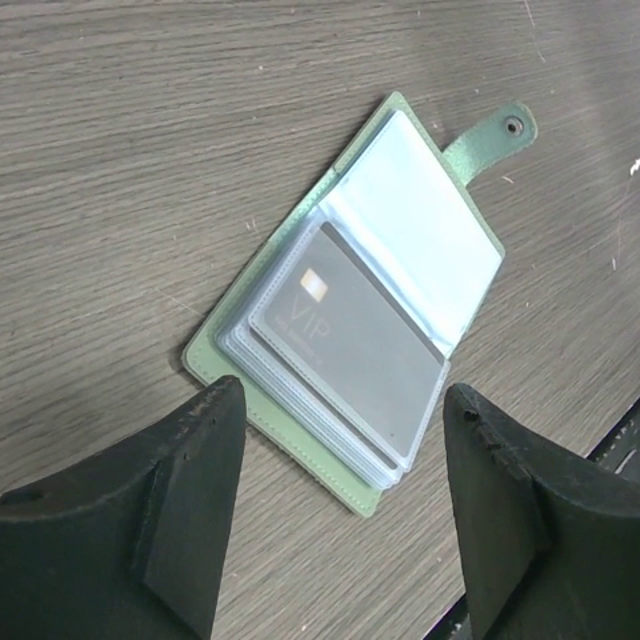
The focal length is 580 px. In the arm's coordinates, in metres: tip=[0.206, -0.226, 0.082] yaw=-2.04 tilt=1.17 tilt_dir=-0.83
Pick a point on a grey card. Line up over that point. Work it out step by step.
Grey card: pixel (330, 320)
Spot straight below the gripper: (219, 399)
Gap right in the image ~ 0.034 m
Gap up in the image ~ 0.030 m
Image right, in the arm's axes = (cos(yaw), sin(yaw)) = (cos(-2.04), sin(-2.04)) = (-0.452, -0.892)
Image up, in the arm's axes = (-sin(yaw), cos(yaw)) = (0.892, -0.452)
Move = gap right * image right + gap up * image up = 0.034 * (-0.452, -0.892) + 0.030 * (0.892, -0.452) = (0.011, -0.044) m
Target = tip + move = (0.206, -0.226) + (0.011, -0.044) = (0.217, -0.270) m
Length of the move = sqrt(0.011**2 + (-0.044)**2) = 0.045 m
Lined up before moving (within 0.02 m)? 0.045 >= 0.02, so no
